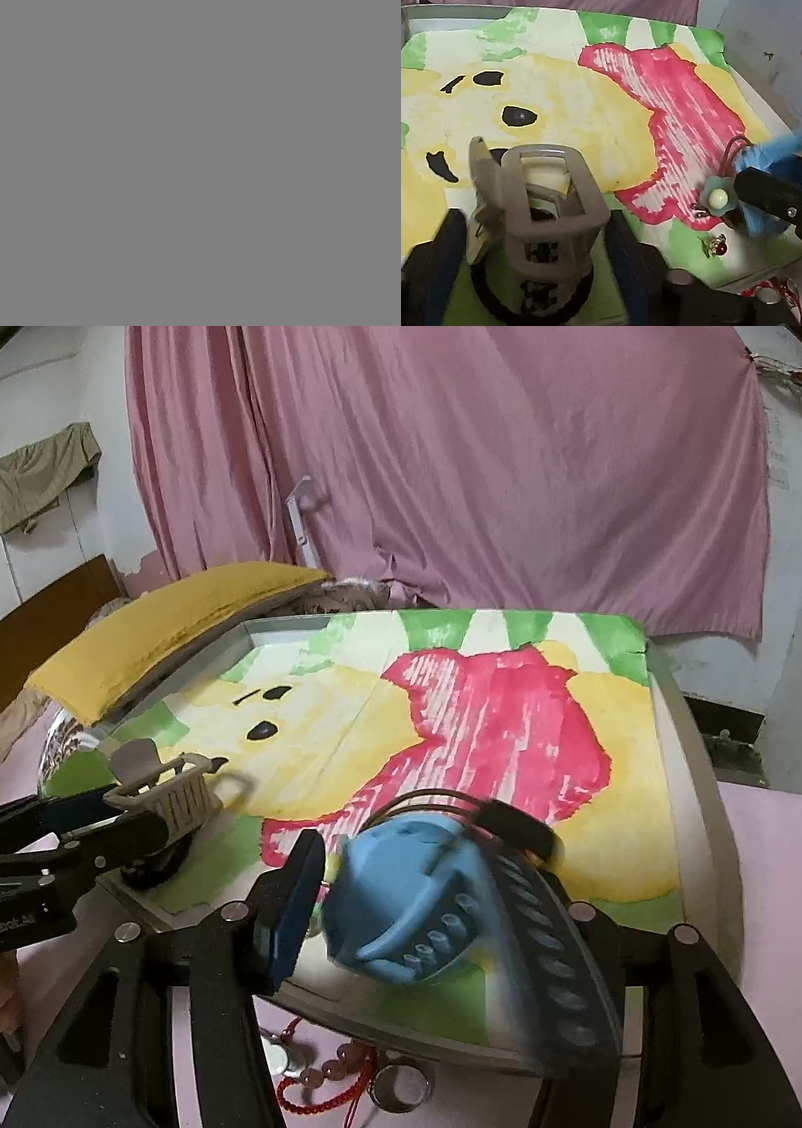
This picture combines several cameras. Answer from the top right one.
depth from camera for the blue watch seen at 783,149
16.6 centimeters
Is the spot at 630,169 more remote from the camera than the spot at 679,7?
no
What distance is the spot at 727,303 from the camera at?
7.7 centimeters
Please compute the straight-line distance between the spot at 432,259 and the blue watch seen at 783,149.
18.2 centimeters
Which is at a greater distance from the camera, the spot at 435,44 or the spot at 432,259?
the spot at 435,44
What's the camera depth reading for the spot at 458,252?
9.0 centimeters
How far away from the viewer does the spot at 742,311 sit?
7.3 centimeters
